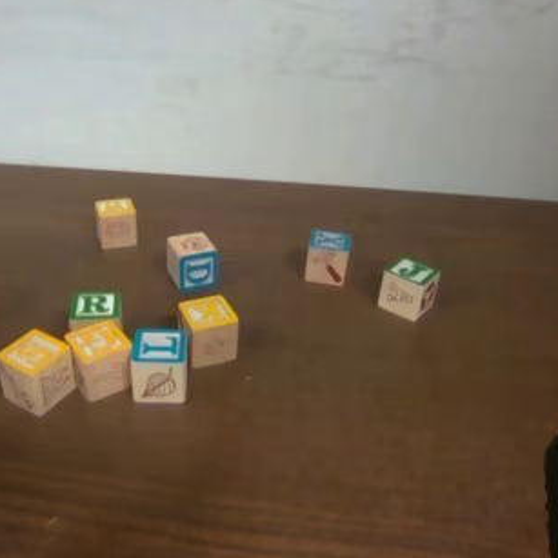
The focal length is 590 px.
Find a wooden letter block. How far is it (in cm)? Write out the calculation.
Position in the image: (408, 297)
Edges: (398, 313), (418, 263)
Apparent span = √((418 - 398)² + (313 - 263)²) = 54 px
Physical span ≈ 3.9 cm
Depth = focal length × physical span / apparent span = 590 × 3.9 / 54 = 42.6 cm
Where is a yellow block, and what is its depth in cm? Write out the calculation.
Position in the image: (35, 351)
Edges: (13, 366), (55, 338)
Apparent span = √((55 - 13)² + (366 - 338)²) = 50 px
Physical span ≈ 2.8 cm
Depth = focal length × physical span / apparent span = 590 × 2.8 / 50 = 33.0 cm
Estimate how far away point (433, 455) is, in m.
0.314
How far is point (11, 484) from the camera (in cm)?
29.1
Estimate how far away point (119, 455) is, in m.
0.308
